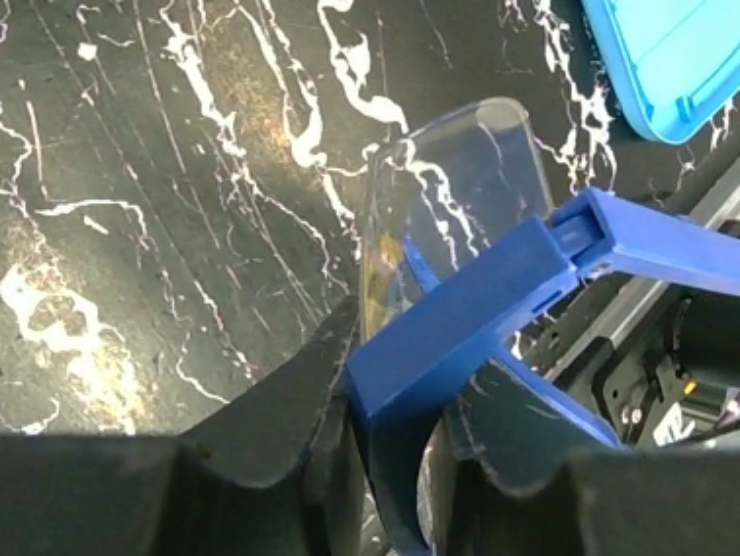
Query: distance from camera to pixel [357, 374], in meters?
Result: 0.095
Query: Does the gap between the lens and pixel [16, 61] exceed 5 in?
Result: yes
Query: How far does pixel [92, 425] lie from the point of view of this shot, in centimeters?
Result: 30.3
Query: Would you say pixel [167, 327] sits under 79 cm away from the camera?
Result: yes
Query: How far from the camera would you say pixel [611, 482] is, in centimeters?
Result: 3.4
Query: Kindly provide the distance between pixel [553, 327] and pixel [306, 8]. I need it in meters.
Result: 0.246
